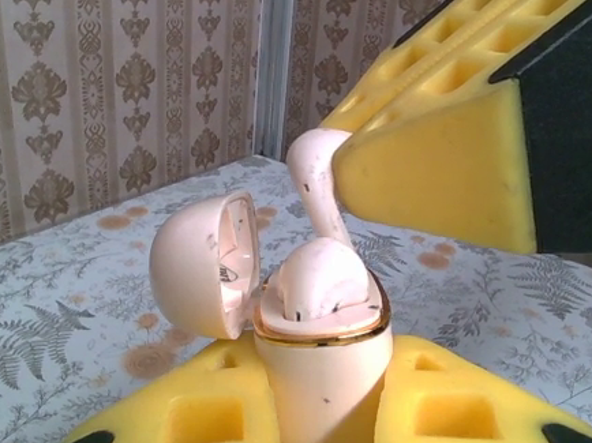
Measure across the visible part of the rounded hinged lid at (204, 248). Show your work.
Actual size ≈ 2.1 cm
Opposite edges: (204, 201), (204, 335)
Size in pixels = 335 - 201 = 134 px
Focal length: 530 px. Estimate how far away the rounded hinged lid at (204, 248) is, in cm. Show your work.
Depth = focal length * actual size / size in pixels = 530 * 2.1 / 134 = 8.3 cm
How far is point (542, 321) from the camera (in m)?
0.576
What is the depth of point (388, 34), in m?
0.846
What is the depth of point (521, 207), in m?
0.096
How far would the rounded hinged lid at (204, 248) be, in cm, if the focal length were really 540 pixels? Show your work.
Depth = focal length * actual size / size in pixels = 540 * 2.1 / 134 = 8.5 cm
